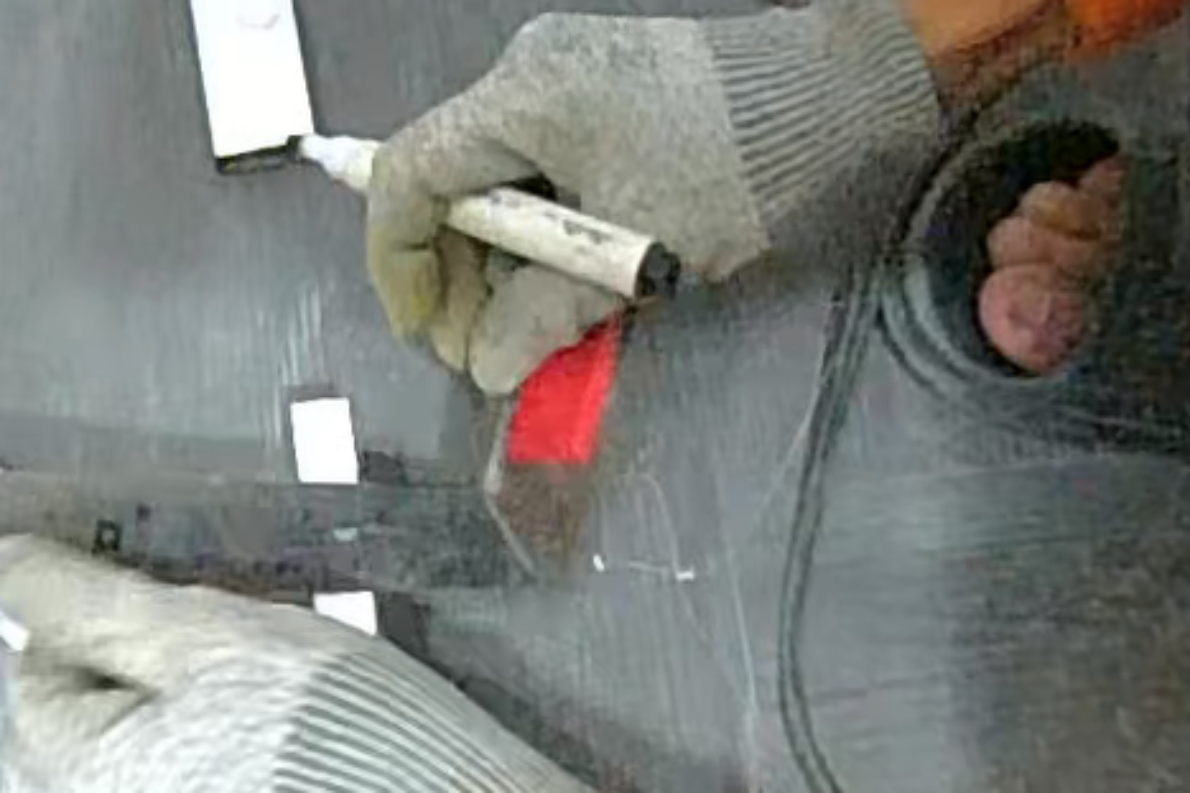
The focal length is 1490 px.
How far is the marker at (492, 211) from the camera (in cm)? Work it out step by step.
Opposite edges: (299, 147), (675, 284)
Actual size parallel to the image plane ≈ 11.4 cm
Apparent size = √((675 - 299)² + (284 - 147)²) = 400 px
Distance = focal length × actual size / apparent size = 1490 × 11.4 / 400 = 42.5 cm
